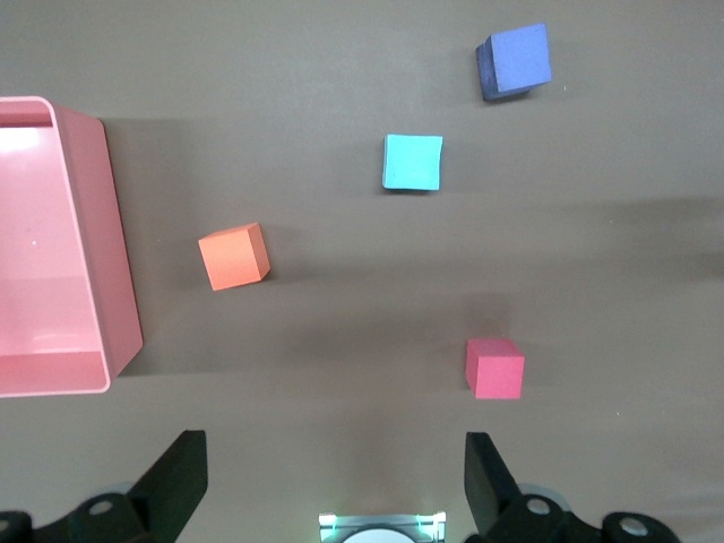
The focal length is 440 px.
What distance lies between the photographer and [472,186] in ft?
1.817

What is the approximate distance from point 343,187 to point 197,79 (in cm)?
21.4

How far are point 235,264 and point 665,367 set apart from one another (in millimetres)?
607

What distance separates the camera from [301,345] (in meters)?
0.604

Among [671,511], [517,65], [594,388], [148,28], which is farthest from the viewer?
[671,511]

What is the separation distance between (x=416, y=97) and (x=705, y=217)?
408 millimetres

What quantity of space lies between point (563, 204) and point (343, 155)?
28.8 cm

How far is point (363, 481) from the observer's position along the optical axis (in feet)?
2.168

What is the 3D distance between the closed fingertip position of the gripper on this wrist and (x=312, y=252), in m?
0.423

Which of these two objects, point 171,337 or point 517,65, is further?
point 171,337

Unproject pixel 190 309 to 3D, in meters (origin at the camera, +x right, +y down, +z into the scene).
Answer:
(-0.236, 0.044, 0.590)

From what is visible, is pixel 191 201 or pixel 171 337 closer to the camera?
pixel 191 201

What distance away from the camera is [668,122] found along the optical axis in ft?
1.761

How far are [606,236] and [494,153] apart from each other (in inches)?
7.40

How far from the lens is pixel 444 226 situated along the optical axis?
56.6 cm

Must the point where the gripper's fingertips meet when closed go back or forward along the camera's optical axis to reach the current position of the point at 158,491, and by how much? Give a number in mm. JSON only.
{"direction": "back", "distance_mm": 49}

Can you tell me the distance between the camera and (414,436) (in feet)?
2.106

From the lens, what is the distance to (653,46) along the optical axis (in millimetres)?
515

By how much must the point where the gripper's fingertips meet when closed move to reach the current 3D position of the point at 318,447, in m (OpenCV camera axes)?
(-0.059, 0.190, 0.481)

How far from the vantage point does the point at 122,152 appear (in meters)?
0.537

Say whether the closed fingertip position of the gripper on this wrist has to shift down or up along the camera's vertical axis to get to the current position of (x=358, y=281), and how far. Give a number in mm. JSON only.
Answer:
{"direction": "up", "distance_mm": 56}

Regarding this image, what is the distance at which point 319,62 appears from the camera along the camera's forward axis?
51.5 cm

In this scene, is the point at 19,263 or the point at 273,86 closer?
the point at 273,86

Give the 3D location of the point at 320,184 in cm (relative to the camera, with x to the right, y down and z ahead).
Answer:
(-5.6, -11.5, 55.1)

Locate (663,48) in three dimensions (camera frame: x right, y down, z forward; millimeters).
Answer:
(353, -271, 516)

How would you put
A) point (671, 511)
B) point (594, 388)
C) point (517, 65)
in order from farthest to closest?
point (671, 511)
point (594, 388)
point (517, 65)

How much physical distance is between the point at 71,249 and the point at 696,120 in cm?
80.7
